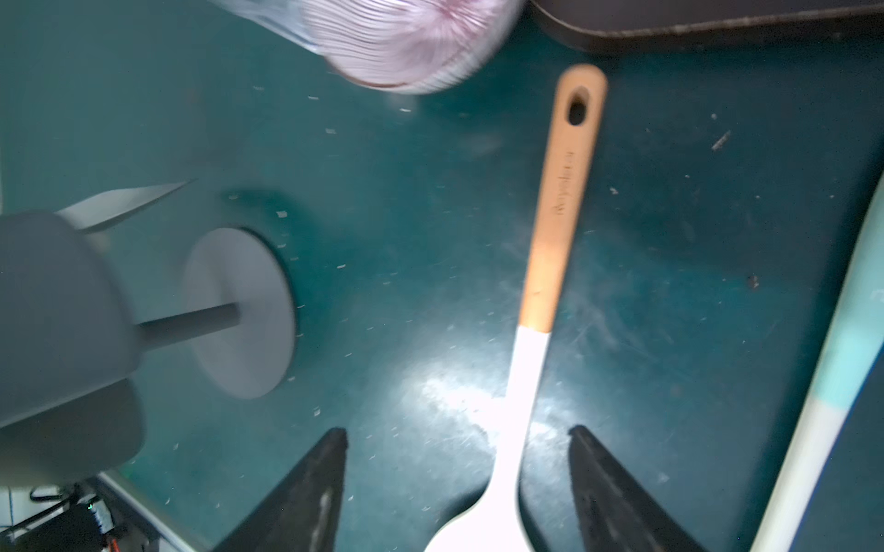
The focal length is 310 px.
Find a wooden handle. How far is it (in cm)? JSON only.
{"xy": [581, 89], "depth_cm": 14.5}
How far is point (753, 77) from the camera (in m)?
0.136
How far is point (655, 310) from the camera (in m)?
0.157
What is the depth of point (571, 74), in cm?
14.7
